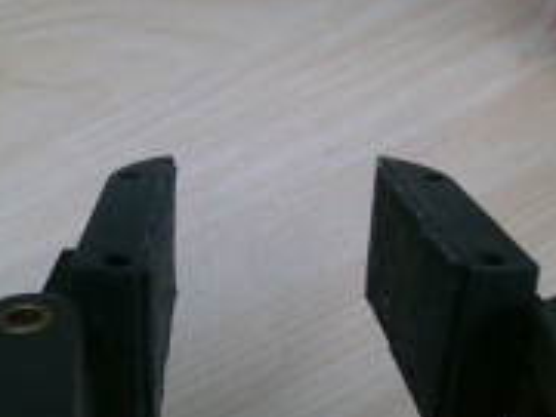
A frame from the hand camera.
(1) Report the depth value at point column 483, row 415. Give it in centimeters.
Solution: 8.6 cm.
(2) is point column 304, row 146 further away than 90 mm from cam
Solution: Yes.
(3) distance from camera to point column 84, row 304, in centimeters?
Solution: 7.7 cm.
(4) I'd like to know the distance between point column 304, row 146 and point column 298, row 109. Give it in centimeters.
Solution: 1.2 cm.
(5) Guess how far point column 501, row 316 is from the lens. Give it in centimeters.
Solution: 8.1 cm.
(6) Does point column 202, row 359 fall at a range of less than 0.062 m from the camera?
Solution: No.
